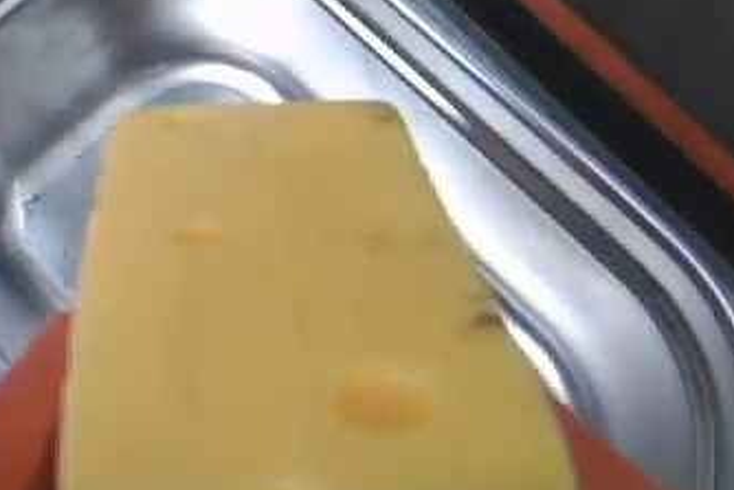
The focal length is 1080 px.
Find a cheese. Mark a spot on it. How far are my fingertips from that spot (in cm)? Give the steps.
Where the fingertips would meet: pixel (268, 397), depth ≈ 12.0 cm
Cheese: pixel (297, 361), depth ≈ 7.6 cm
Forward = object depth - fingertip depth = 7.6 - 12.0 = -4.4 cm
Right of the fingertips ≈ 0.1 cm
Down from the fingertips ≈ -1.4 cm
Straight-line distance = √(forward² + right² + down²) = √((-4.4)² + 0.1² + (-1.4)²) = 4.6 cm
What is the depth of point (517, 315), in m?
0.213
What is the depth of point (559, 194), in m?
0.174
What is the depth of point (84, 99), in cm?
23.0
